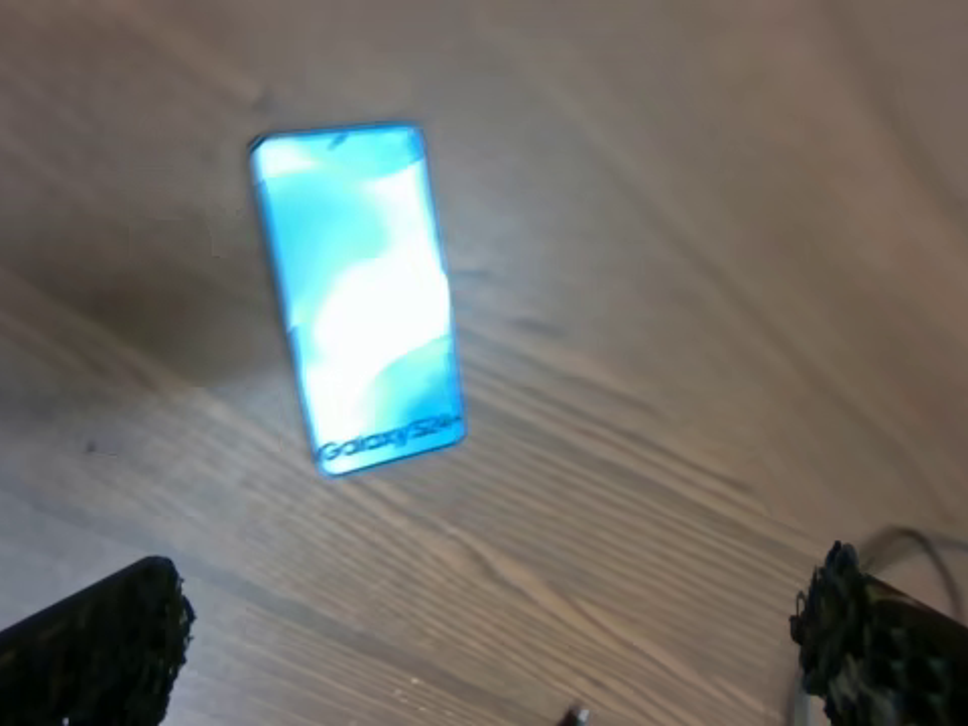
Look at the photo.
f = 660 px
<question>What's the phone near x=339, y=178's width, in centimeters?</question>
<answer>approximately 8 cm</answer>
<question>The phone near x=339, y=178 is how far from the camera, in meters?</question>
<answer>approximately 0.29 m</answer>
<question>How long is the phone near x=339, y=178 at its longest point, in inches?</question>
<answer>approximately 6 in</answer>
